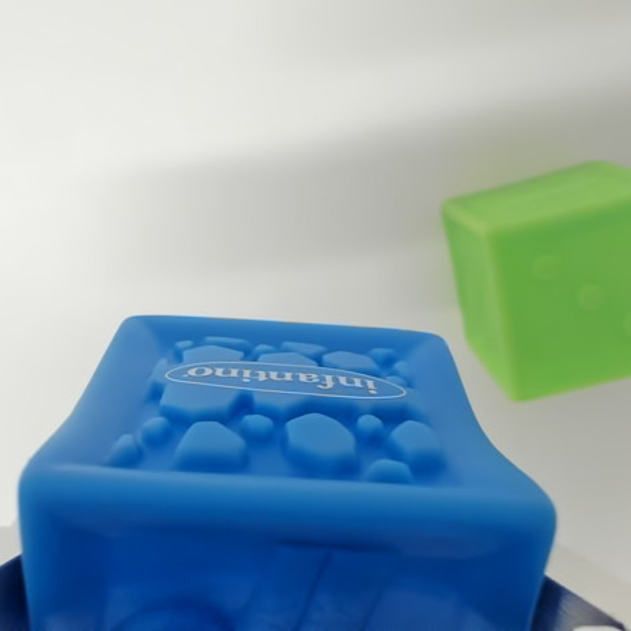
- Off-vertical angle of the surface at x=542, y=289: 88 deg
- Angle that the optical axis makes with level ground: 73 deg
